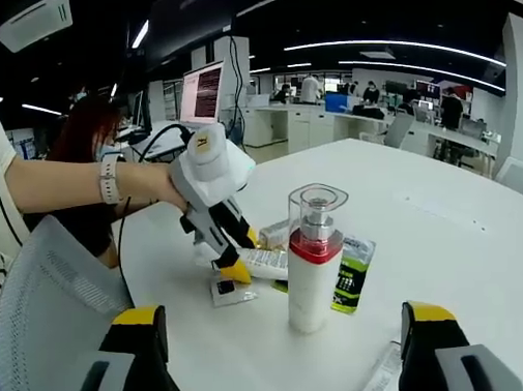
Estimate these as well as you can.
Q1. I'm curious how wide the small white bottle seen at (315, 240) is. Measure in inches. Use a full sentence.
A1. From the image, the width of the small white bottle seen at (315, 240) is estimated at 1.7 inches.

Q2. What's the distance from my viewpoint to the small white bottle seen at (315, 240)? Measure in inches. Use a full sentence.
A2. The distance from the camera to the small white bottle seen at (315, 240) comes out to 6.5 inches.

